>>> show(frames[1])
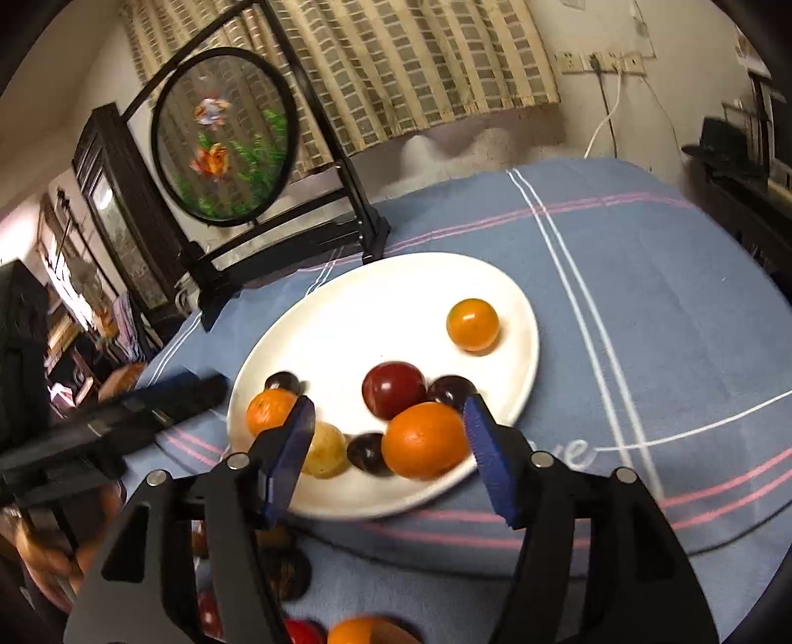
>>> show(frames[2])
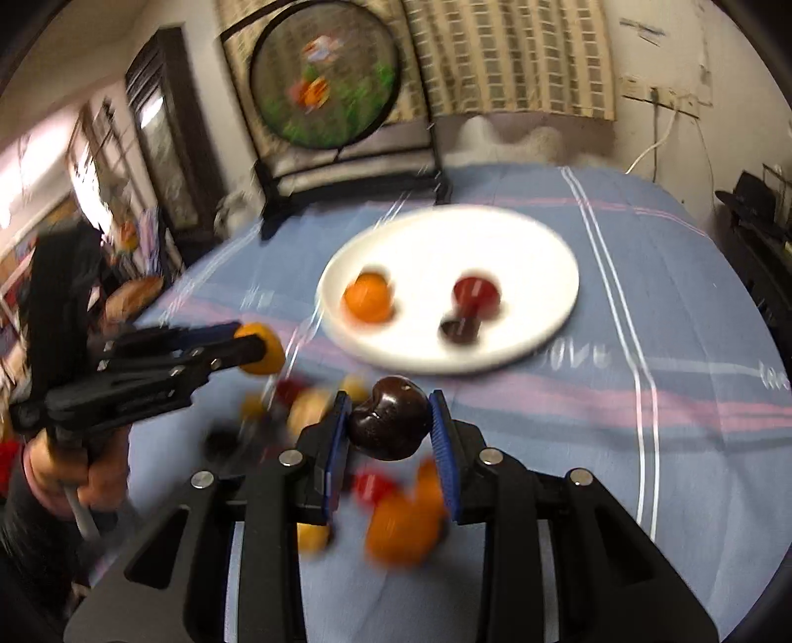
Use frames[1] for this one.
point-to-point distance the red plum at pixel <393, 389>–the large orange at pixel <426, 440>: 45 millimeters.
